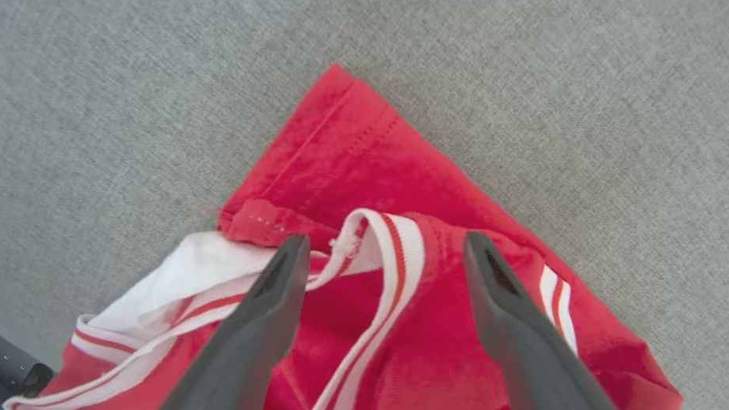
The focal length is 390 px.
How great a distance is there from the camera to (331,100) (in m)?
0.129

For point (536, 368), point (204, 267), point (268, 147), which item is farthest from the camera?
point (268, 147)

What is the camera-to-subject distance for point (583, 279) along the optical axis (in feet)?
0.522

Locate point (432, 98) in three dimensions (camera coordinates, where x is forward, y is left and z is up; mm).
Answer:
(144, -25, 39)

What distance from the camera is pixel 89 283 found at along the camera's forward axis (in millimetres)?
178

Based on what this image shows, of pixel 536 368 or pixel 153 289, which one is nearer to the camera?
pixel 536 368

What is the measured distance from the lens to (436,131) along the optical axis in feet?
0.483

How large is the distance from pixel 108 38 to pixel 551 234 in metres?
0.182

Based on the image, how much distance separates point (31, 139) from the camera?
15.7cm

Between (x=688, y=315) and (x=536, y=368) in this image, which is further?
(x=688, y=315)

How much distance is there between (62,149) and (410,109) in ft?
0.442

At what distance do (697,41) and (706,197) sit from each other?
64 millimetres

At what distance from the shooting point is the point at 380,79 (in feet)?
0.470

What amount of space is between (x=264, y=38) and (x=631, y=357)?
20.1cm

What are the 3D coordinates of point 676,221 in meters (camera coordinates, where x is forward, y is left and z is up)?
(0.152, -0.135, -0.007)

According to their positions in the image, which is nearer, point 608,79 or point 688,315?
point 608,79

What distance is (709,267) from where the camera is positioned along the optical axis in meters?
0.157

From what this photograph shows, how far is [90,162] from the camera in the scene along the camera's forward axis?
15.8 centimetres

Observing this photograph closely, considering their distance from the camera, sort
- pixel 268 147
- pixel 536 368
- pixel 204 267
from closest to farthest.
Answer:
1. pixel 536 368
2. pixel 204 267
3. pixel 268 147

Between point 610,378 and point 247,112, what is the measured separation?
0.187m

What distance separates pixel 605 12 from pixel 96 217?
0.704 feet

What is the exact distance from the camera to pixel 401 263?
0.115 metres

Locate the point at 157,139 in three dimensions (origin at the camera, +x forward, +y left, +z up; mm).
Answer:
(153, 77, 24)
